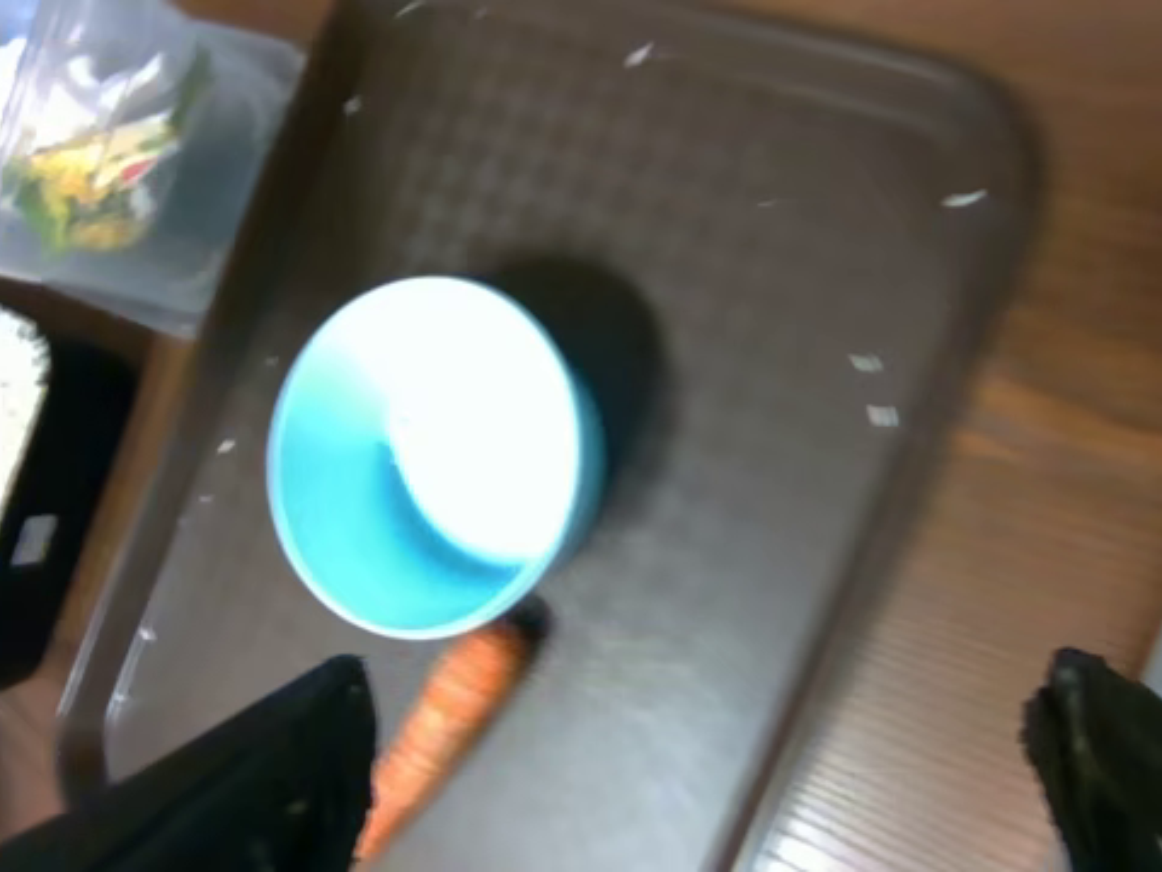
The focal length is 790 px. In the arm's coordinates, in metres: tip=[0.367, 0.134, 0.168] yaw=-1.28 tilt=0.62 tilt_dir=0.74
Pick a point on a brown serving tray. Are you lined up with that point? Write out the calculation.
Brown serving tray: at (734, 156)
Going straight down, the gripper lands at: (851, 601)
Gap right in the picture ≈ -0.039 m
Gap up in the picture ≈ 0.157 m
Picture right, in the arm's axes = (cos(yaw), sin(yaw)) = (cos(-1.28), sin(-1.28)) = (0.287, -0.958)
Picture up, in the arm's axes = (-sin(yaw), cos(yaw)) = (0.958, 0.287)
Move = gap right · picture right + gap up · picture up = -0.039 · (0.287, -0.958) + 0.157 · (0.958, 0.287) = (0.139, 0.082) m
New position = tip + move = (0.367, 0.134) + (0.139, 0.082) = (0.506, 0.216) m
Distance to move = √(0.139² + 0.082²) = 0.161 m
Lined up (within 0.02 m)? 0.161 ≥ 0.02, so no
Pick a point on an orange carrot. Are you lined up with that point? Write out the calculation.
Orange carrot: at (475, 669)
Going straight down, the gripper lands at: (851, 601)
Gap right in the picture ≈ -0.126 m
Gap up in the picture ≈ -0.026 m
Picture right, in the arm's axes = (cos(yaw), sin(yaw)) = (cos(-1.28), sin(-1.28)) = (0.287, -0.958)
Picture up, in the arm's axes = (-sin(yaw), cos(yaw)) = (0.958, 0.287)
Move = gap right · picture right + gap up · picture up = -0.126 · (0.287, -0.958) + (-0.026) · (0.958, 0.287) = (-0.061, 0.113) m
New position = tip + move = (0.367, 0.134) + (-0.061, 0.113) = (0.306, 0.247) m
Distance to move = √((-0.061)² + 0.113²) = 0.128 m
Lined up (within 0.02 m)? 0.128 ≥ 0.02, so no
